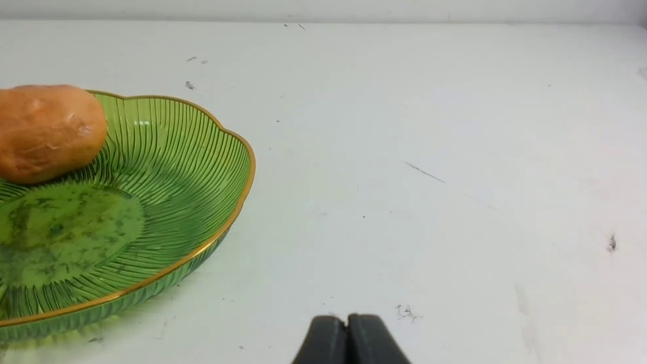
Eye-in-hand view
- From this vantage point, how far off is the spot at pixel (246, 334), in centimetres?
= 31.2
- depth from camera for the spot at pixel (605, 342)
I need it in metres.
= 0.312
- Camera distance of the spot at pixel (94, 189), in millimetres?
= 422
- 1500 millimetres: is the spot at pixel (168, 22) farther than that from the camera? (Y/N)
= N
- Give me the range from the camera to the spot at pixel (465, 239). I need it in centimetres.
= 38.5
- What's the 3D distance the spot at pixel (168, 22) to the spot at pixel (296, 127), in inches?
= 12.4
